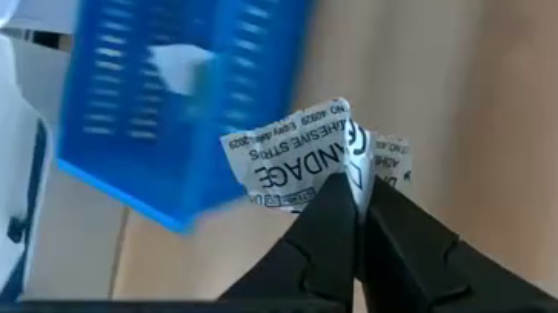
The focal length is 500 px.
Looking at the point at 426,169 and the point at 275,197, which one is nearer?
the point at 275,197

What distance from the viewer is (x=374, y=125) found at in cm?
20.5

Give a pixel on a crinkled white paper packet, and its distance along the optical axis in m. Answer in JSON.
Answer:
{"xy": [312, 152], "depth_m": 0.110}

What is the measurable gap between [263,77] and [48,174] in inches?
5.38

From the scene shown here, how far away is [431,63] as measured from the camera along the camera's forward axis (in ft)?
0.621

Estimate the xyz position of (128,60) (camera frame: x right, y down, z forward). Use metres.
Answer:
(-0.082, -0.053, 0.274)

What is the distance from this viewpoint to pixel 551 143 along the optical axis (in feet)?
0.528

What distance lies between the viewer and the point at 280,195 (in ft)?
0.374

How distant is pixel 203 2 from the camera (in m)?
0.273

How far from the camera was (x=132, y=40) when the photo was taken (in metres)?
0.272

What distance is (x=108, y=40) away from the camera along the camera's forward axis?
0.264 meters

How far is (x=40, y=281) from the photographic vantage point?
0.944 feet

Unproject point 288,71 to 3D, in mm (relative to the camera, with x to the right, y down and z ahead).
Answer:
(5, -40, 233)

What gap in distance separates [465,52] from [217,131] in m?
0.099

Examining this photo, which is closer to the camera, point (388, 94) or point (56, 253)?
point (388, 94)

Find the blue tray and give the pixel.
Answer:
(189, 86)

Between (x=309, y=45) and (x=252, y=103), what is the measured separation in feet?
0.134

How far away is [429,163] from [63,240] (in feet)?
0.694

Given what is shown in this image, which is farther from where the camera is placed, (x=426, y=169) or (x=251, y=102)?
(x=251, y=102)
